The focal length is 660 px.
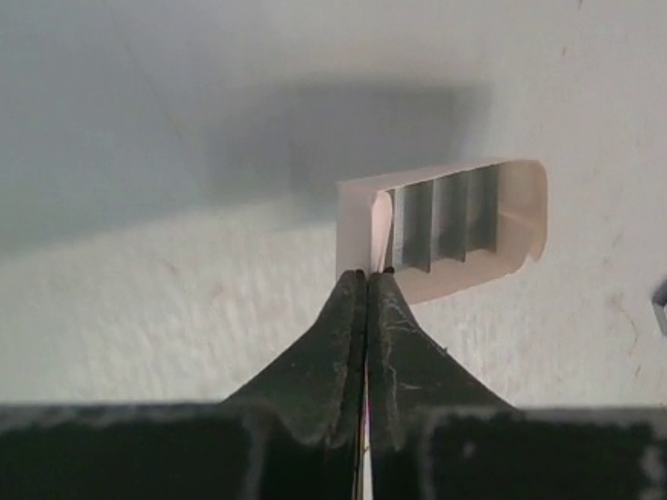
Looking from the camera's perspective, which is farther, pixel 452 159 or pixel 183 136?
pixel 452 159

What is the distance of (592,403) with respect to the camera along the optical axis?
0.923 feet

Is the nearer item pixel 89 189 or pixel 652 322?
pixel 89 189

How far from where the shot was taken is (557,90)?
0.20 meters

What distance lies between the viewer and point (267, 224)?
0.541ft

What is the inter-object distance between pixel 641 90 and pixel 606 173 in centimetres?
3.0

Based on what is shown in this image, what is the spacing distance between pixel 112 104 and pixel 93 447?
11.3 centimetres

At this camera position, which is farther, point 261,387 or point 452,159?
point 452,159

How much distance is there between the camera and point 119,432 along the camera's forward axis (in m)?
0.04

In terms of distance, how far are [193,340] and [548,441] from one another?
144mm

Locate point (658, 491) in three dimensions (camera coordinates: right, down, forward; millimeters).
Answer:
(16, 12, 31)

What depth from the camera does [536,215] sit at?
172 mm

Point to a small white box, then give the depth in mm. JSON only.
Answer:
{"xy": [455, 227], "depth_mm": 170}

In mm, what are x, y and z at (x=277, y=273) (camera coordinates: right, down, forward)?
(-14, 6, 172)

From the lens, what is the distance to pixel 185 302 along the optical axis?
0.16m

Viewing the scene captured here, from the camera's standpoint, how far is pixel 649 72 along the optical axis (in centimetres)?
21.3

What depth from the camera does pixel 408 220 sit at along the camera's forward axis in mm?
163

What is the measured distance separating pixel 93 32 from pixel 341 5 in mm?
55
